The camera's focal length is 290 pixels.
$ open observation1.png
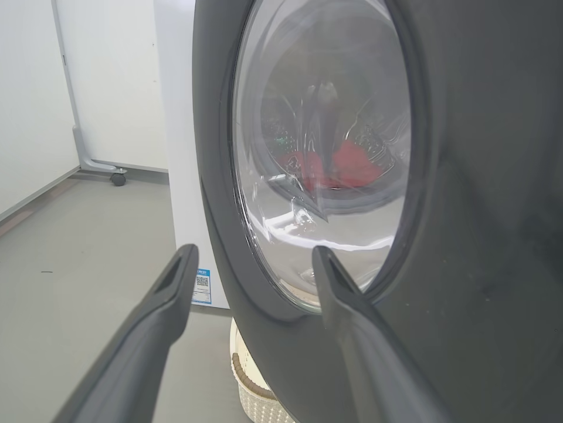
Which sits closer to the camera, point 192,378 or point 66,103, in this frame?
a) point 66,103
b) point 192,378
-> b
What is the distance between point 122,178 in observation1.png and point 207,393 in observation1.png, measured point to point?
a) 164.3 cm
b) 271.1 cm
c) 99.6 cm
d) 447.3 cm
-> c
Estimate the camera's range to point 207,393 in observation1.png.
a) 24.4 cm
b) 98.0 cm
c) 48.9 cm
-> c
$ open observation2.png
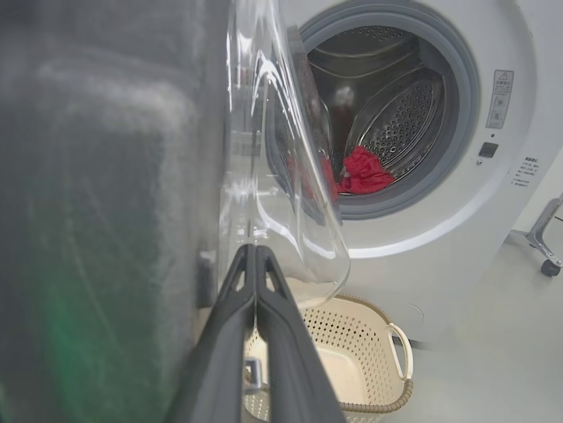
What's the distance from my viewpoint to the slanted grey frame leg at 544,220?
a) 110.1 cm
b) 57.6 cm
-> a
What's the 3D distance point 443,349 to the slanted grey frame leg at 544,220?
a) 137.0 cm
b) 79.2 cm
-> b
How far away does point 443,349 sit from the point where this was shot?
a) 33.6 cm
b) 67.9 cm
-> b
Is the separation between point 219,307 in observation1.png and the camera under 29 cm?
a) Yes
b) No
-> b
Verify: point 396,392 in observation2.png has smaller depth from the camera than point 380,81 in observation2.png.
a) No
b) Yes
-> b
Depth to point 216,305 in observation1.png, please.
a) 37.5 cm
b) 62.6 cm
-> b
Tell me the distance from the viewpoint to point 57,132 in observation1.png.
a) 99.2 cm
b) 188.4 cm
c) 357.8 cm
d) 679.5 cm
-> a
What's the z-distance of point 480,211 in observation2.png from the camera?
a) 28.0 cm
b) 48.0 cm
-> b
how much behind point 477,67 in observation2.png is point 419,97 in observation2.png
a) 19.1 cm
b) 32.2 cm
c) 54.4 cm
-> b
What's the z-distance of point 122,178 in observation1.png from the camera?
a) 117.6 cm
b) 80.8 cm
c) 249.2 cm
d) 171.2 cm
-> a
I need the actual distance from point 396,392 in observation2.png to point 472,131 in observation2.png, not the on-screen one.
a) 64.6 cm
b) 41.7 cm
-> b
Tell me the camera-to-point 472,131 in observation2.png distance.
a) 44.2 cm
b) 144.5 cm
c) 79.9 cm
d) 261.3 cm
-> a
